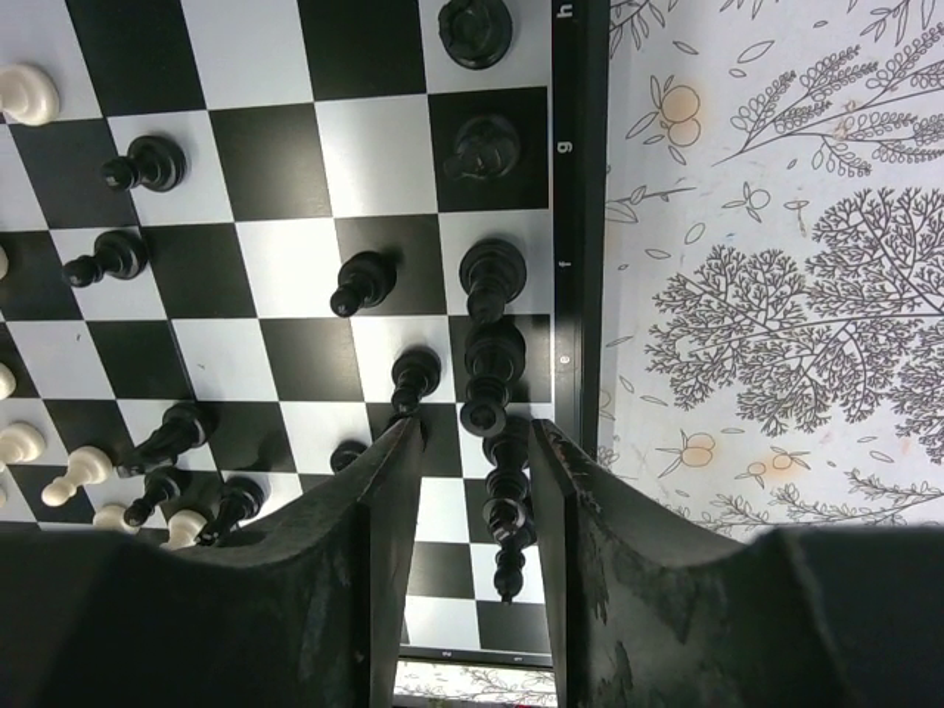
Q: Is the gripper's right side, from the camera's view, the side facing the black pawn at (155, 162)?
A: No
Q: Suppose you tipped the photo onto its side so its top edge faced right. Which of the white pawn at (90, 465) or the black pawn at (155, 162) would sit nearer the right edge?
A: The black pawn
Q: If something struck the black pawn at (155, 162) on its left as seen in the photo, would the black pawn at (155, 162) move toward the edge or the middle of the frame?
A: The middle
